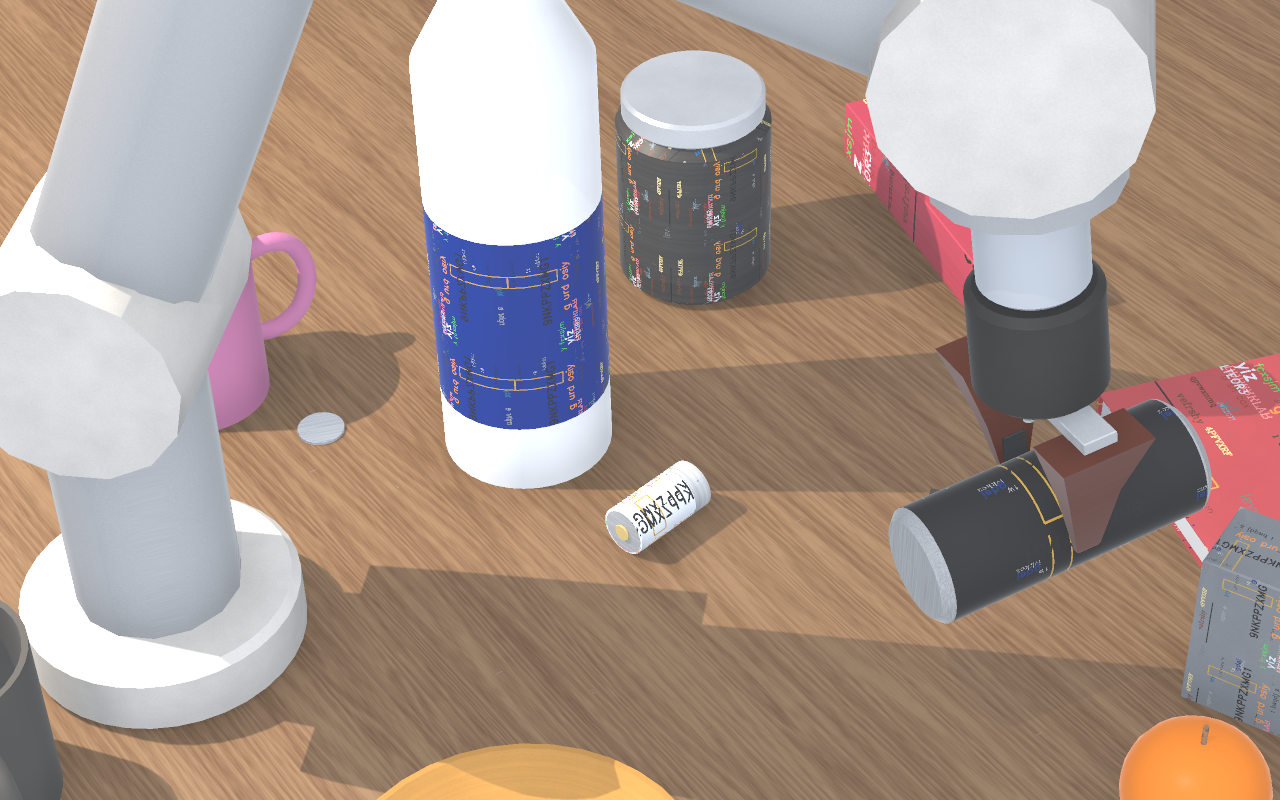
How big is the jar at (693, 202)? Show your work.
True span ≈ 13.9 cm
Opposite edges: (693, 51), (693, 304)
Apparent span = 304 − 51 = 253 px
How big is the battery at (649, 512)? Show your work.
True span ≈ 5.6 cm
Opposite edges: (613, 538), (703, 475)
Apparent span = √((703 − 613)² + (538 − 475)²) = 110 px
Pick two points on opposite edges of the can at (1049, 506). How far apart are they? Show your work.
True span ≈ 5.2 cm
Opposite edges: (1026, 453), (1075, 565)
Apparent span = √((1075 − 1026)² + (565 − 453)²) = 122 px
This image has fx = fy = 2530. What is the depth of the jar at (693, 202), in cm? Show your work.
Depth = focal length × true span / apparent span = 2530 × 13.9 / 253 = 139.0 cm
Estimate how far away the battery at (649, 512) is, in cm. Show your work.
Depth = focal length × true span / apparent span = 2530 × 5.6 / 110 = 128.8 cm
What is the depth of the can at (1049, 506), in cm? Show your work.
Depth = focal length × true span / apparent span = 2530 × 5.2 / 122 = 107.8 cm
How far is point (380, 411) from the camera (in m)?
1.35
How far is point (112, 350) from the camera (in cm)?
104.2
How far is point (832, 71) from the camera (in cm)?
159.9
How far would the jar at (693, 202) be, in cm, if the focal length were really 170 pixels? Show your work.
Depth = focal length × true span / apparent span = 170 × 13.9 / 253 = 9.3 cm
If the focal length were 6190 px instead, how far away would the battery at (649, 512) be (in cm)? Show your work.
Depth = focal length × true span / apparent span = 6190 × 5.6 / 110 = 315.1 cm
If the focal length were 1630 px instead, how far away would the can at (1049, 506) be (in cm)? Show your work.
Depth = focal length × true span / apparent span = 1630 × 5.2 / 122 = 69.5 cm
